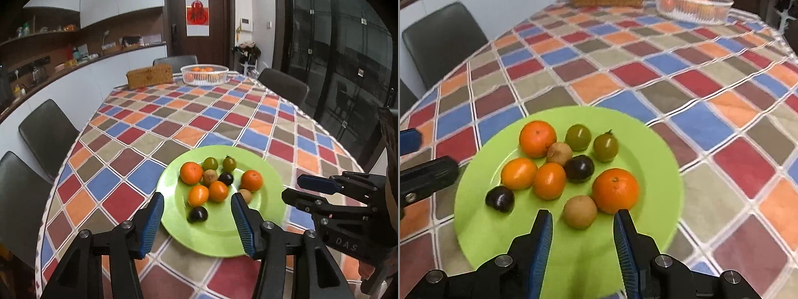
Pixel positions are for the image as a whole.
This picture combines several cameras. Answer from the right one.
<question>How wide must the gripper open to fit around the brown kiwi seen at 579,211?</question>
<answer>3.0 cm.</answer>
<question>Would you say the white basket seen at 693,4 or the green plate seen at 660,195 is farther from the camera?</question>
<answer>The white basket.</answer>
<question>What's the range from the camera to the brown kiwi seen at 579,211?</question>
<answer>18.8 cm.</answer>
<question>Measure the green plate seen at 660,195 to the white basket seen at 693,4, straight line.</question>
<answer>61.1 cm.</answer>
